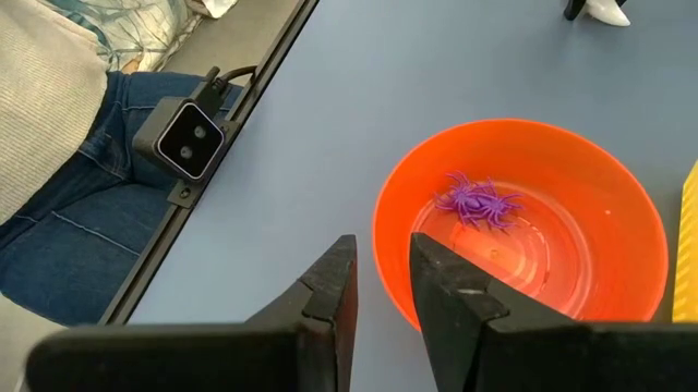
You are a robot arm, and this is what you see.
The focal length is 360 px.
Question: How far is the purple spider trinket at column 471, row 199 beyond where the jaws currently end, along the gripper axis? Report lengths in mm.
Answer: 91 millimetres.

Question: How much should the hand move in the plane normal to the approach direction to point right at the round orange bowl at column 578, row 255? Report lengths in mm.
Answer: 107 millimetres to the right; 34 millimetres down.

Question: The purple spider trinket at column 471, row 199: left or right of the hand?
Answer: Right.

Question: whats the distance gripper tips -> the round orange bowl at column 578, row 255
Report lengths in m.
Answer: 0.13 metres.

